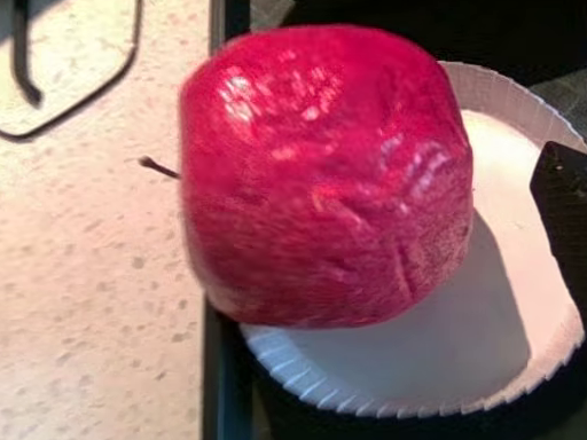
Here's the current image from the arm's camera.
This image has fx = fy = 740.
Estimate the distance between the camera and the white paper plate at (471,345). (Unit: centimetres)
22.1 cm from the camera.
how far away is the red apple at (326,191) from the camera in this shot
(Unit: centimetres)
Looks like 15.9 cm.
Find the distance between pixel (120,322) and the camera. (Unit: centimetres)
The camera is 26.9 cm from pixel (120,322).
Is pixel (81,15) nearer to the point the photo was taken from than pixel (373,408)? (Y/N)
N.
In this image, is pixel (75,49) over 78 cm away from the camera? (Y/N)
N.
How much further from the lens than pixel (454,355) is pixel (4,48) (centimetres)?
It's 11.0 cm farther away.
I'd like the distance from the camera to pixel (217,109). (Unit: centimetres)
Depth: 16.8 cm.
